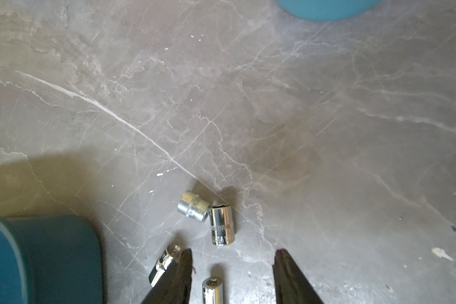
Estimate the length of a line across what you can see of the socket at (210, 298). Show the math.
Physical size ~ 1.6 cm
Opposite edges: (202, 298), (223, 298)
Size in the image = 223 - 202 = 21 px
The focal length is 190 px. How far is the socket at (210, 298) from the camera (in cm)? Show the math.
Depth = focal length * physical size / size in the image = 190 * 1.6 / 21 = 14.5 cm
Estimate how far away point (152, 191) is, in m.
0.181
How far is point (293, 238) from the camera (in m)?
0.142
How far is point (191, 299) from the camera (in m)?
0.162
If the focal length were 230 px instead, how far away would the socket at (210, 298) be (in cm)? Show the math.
Depth = focal length * physical size / size in the image = 230 * 1.6 / 21 = 17.5 cm
